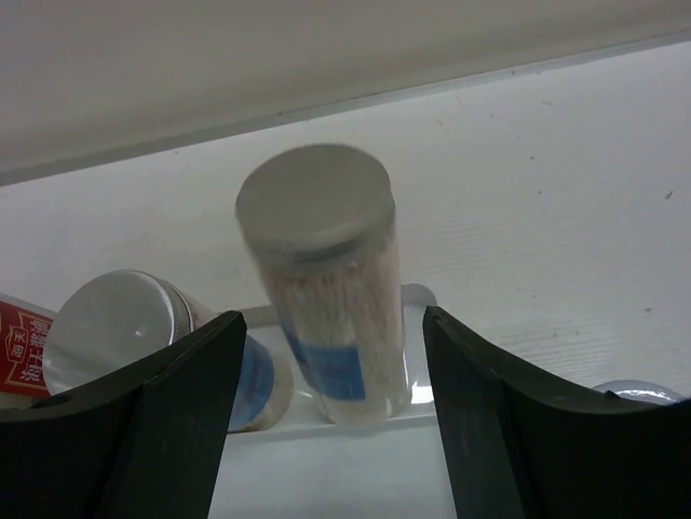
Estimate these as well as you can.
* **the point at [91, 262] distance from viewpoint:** 14.8 in
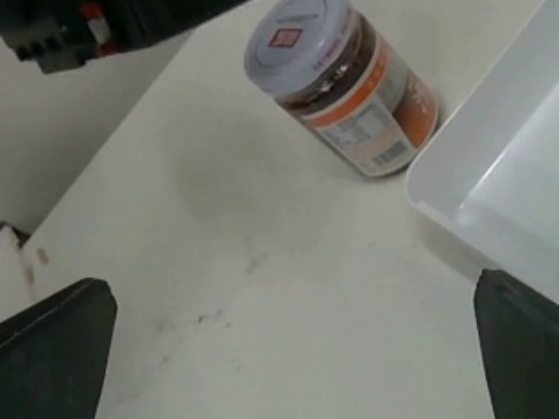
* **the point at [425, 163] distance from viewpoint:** 12.4 in
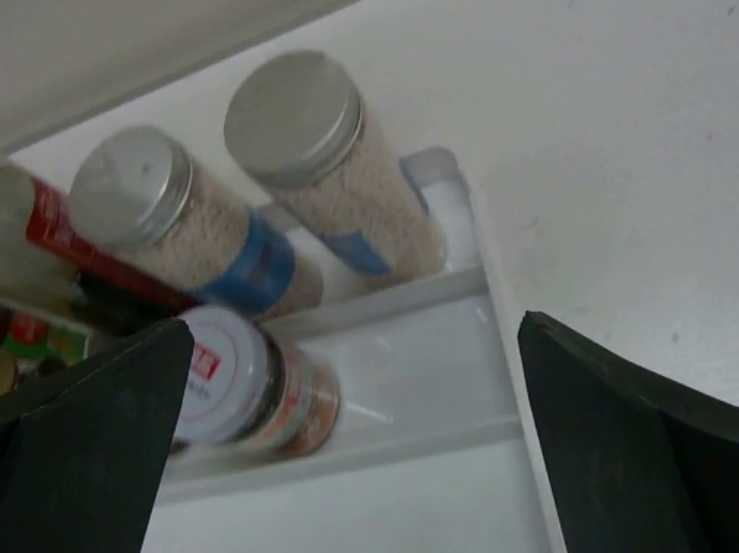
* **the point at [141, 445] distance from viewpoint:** 4.6 in
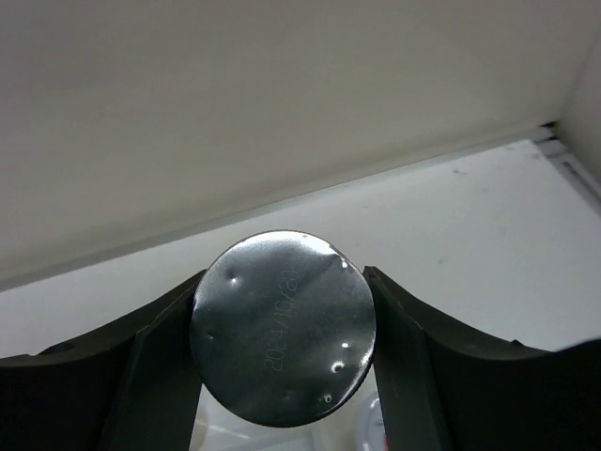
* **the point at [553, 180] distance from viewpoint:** 17.9 in
